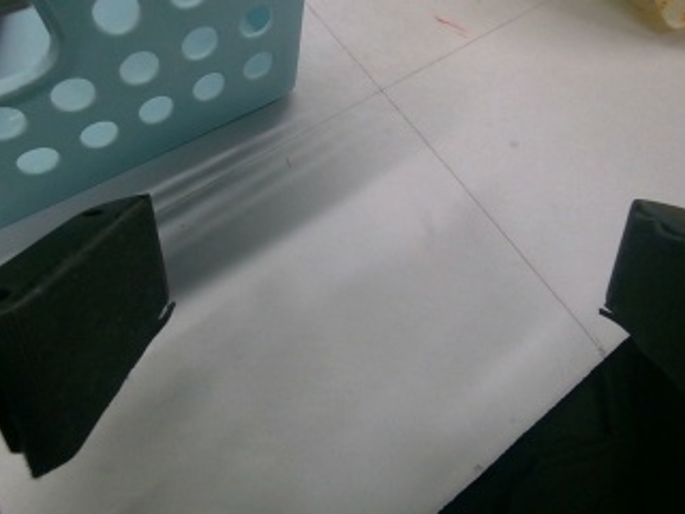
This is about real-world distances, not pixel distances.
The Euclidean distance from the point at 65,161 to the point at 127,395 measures 2.4 in.
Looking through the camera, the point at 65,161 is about 4.6 in away.
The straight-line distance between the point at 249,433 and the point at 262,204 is 2.5 in.
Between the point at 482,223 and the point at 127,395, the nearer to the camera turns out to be the point at 127,395.
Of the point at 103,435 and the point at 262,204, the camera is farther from the point at 262,204.
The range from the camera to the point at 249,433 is 4.6 in.
